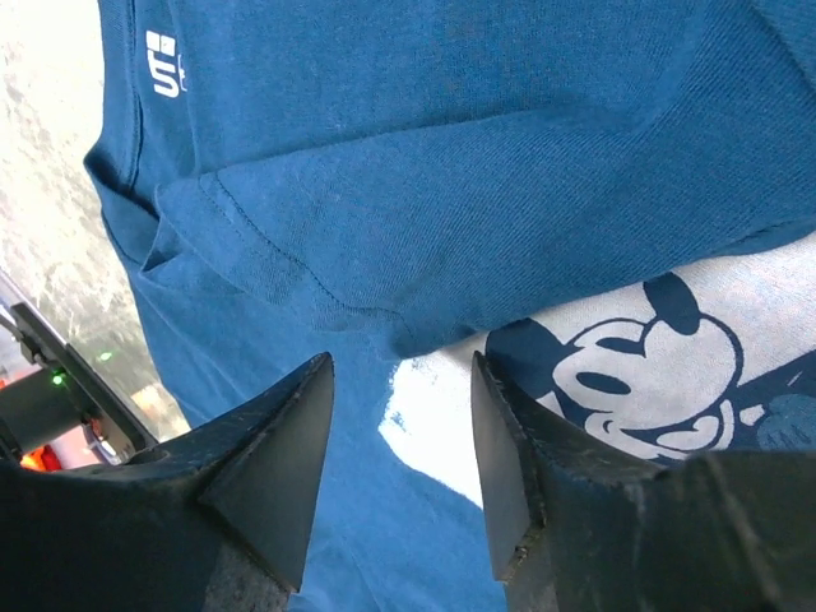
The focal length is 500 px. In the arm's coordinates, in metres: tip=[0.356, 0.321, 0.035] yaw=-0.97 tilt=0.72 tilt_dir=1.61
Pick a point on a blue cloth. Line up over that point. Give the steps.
Blue cloth: pixel (370, 181)
Going straight down, the gripper lands at: (406, 360)
Error right in the picture ≈ -0.004 m
Error up in the picture ≈ 0.056 m
Picture right, in the arm's axes = (cos(yaw), sin(yaw)) = (cos(-0.97), sin(-0.97)) = (0.565, -0.825)
Picture up, in the arm's axes = (-sin(yaw), cos(yaw)) = (0.825, 0.565)
Move = error right × picture right + error up × picture up = -0.004 × (0.565, -0.825) + 0.056 × (0.825, 0.565) = (0.044, 0.035) m
Goal = tip + move = (0.356, 0.321) + (0.044, 0.035) = (0.400, 0.356) m
Length of the move = √(0.044² + 0.035²) = 0.056 m
Lined up already (within 0.02 m)? 0.056 ≥ 0.02, so no
